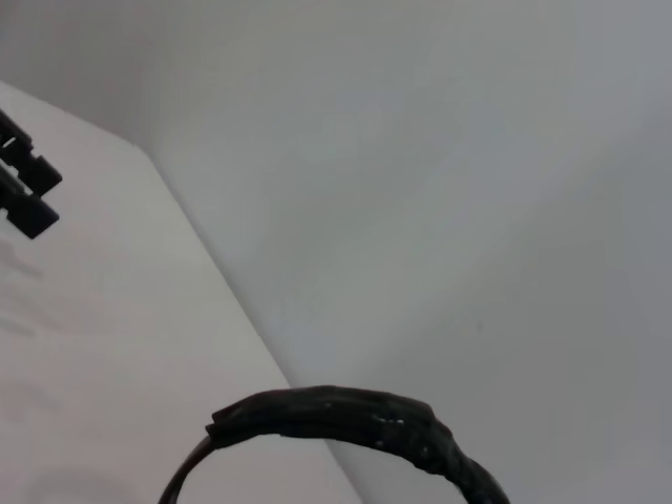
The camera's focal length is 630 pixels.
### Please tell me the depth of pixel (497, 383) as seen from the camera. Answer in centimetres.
46.1 centimetres

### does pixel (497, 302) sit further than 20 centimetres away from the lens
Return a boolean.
True

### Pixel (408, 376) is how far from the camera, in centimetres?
50.4 centimetres

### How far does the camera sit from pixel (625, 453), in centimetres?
40.4 centimetres

